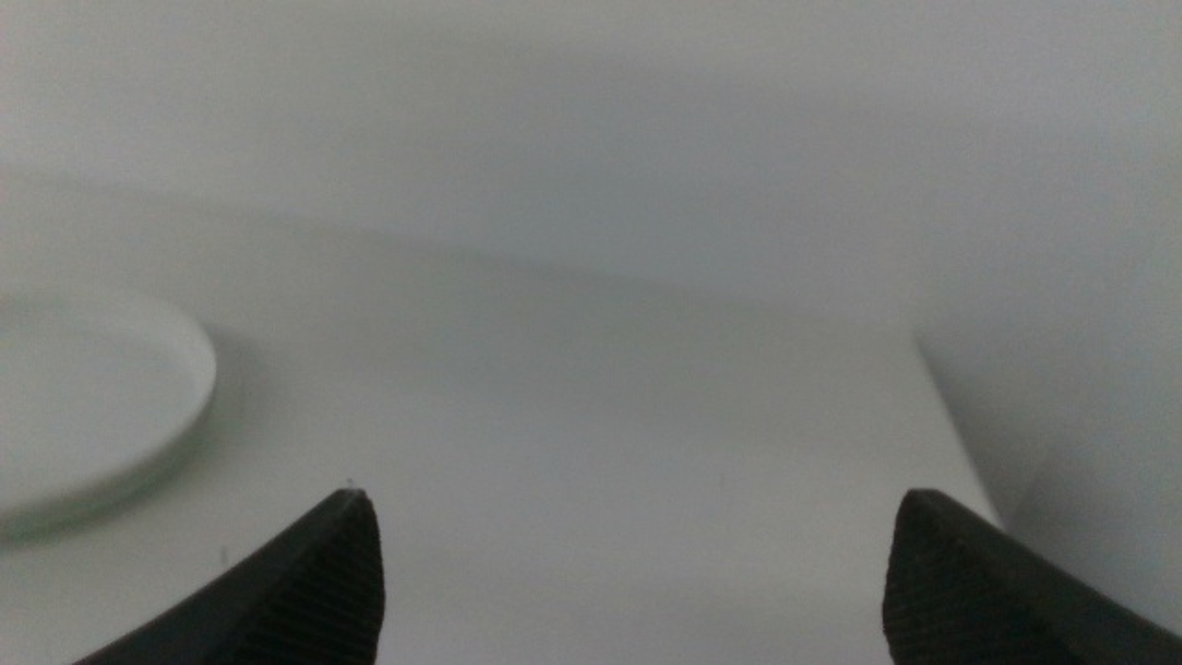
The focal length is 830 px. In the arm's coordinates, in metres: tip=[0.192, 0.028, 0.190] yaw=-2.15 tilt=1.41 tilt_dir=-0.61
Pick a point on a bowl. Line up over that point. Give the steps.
Bowl: at (84, 416)
Going straight down, the gripper lands: below the picture
Error right in the picture ≈ -0.220 m
Error up in the picture ≈ 0.239 m
Picture right, in the arm's axes = (cos(yaw), sin(yaw)) = (cos(-2.15), sin(-2.15)) = (-0.547, -0.837)
Picture up, in the arm's axes = (-sin(yaw), cos(yaw)) = (0.837, -0.547)
Move = error right · picture right + error up · picture up = -0.220 · (-0.547, -0.837) + 0.239 · (0.837, -0.547) = (0.320, 0.053) m
Target = tip + move = (0.192, 0.028) + (0.320, 0.053) = (0.512, 0.081) m
Length of the move = √(0.320² + 0.053²) = 0.324 m
Lined up to begin with (within 0.02 m)? 0.324 ≥ 0.02, so no
